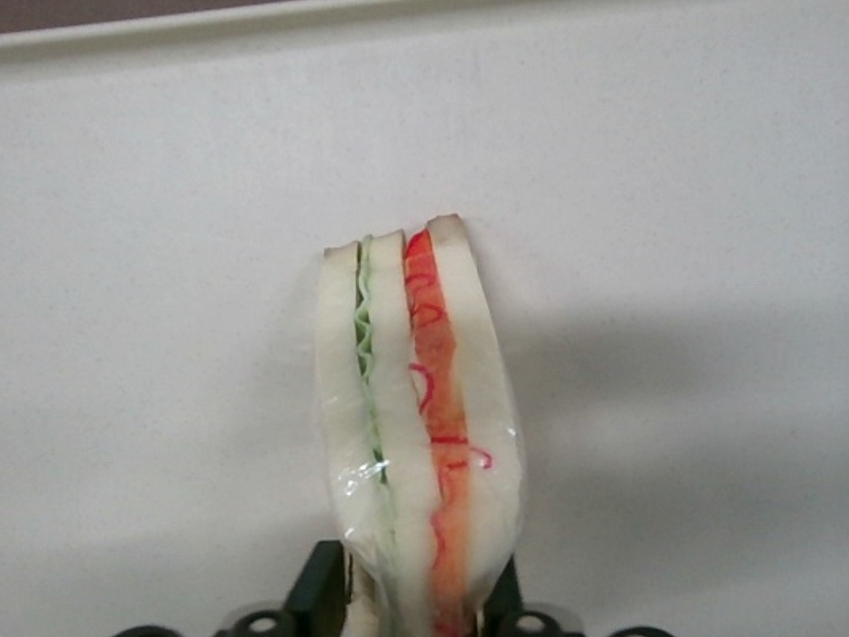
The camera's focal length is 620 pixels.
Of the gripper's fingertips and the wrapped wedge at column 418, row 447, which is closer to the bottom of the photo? The gripper's fingertips
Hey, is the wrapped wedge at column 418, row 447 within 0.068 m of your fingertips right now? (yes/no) Yes
